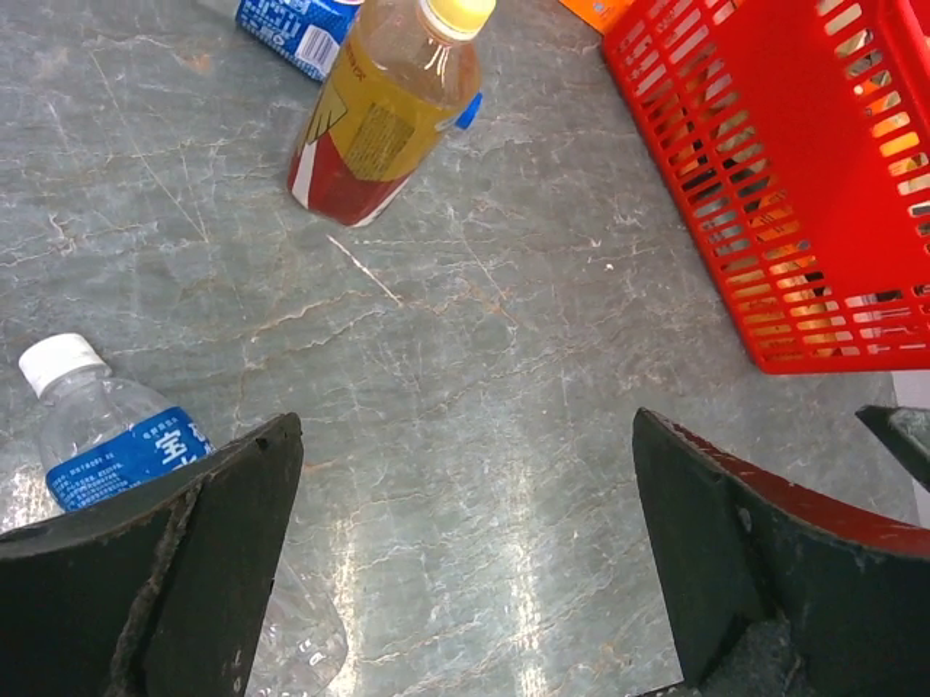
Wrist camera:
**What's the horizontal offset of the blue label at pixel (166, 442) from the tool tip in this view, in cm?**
left: 14.5

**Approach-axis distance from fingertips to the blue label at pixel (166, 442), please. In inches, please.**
2.4

